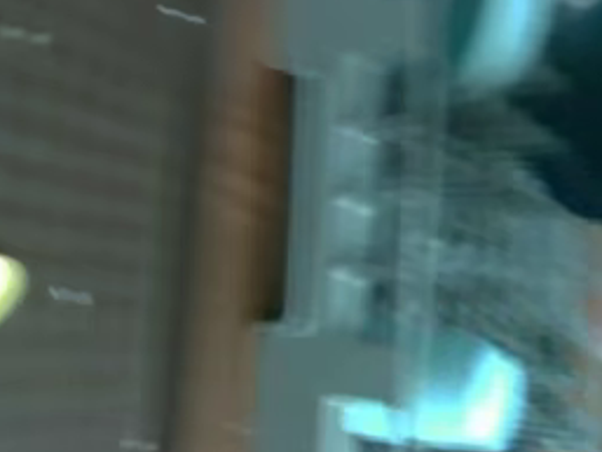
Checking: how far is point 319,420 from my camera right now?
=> 41.6 cm
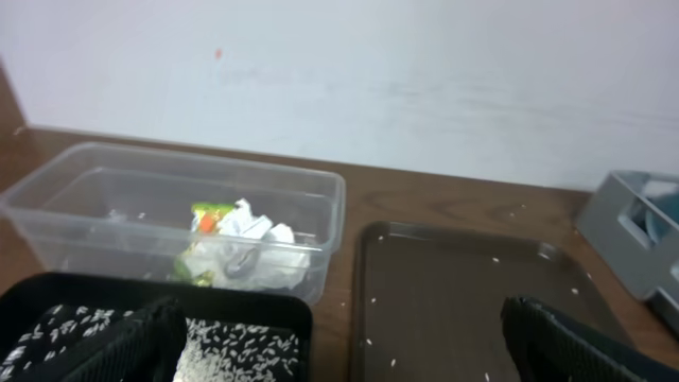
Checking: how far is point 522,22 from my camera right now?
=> 49.6 cm
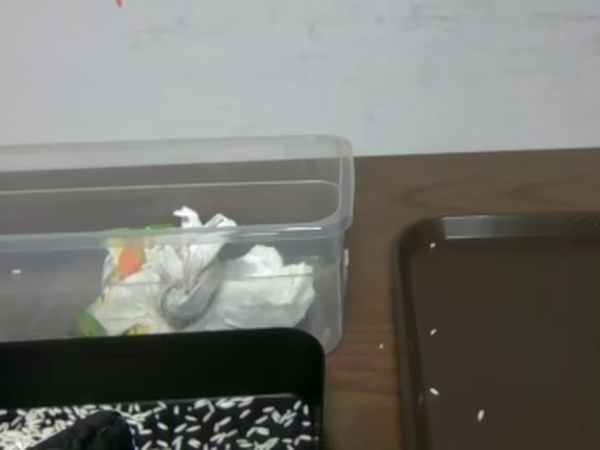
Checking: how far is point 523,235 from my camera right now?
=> 44.3 cm
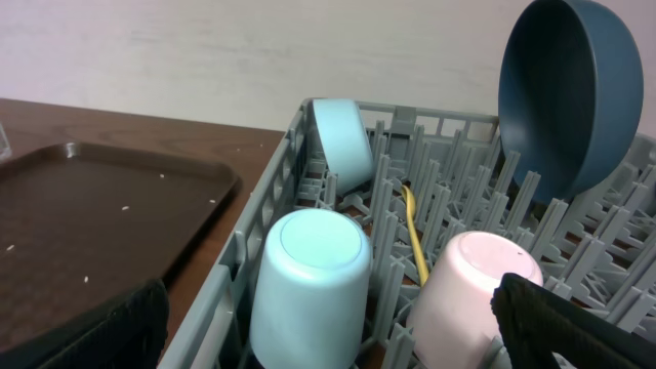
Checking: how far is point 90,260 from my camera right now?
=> 31.6 cm
